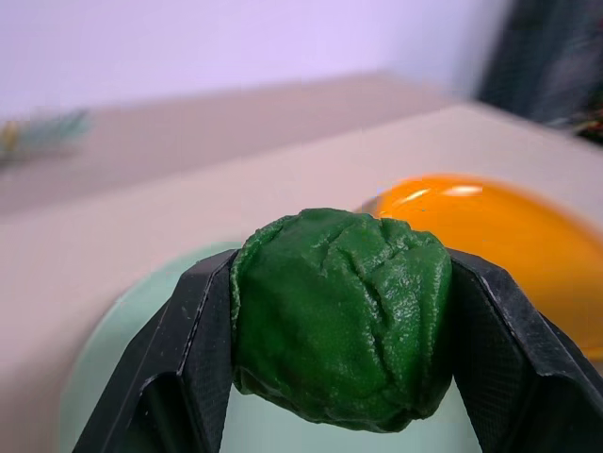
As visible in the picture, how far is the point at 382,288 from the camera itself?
72 millimetres

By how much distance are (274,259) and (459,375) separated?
0.047 metres

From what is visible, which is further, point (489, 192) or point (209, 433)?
point (489, 192)

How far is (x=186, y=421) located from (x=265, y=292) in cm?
2.8

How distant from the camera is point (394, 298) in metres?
0.073

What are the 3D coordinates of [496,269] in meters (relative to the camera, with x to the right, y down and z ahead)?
(0.039, 0.008, 0.075)

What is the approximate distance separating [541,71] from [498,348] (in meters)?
1.047

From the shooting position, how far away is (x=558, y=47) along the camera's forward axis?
2.806 ft

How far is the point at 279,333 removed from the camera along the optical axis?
0.246 ft

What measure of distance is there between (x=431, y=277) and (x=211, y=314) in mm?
45

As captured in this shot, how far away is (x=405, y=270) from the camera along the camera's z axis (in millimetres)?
77

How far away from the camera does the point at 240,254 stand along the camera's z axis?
86 mm

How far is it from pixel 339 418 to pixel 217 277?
0.037 meters

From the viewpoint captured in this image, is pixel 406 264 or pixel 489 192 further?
pixel 489 192

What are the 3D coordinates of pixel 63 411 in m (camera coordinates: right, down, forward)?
(-0.104, 0.080, 0.161)

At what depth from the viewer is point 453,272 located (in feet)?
0.266

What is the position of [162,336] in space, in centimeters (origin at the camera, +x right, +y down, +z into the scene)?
(-2.4, 1.9, 6.4)

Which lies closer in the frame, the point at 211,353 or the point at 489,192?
the point at 211,353

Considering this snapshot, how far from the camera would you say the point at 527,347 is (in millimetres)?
60

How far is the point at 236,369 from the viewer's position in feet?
0.275
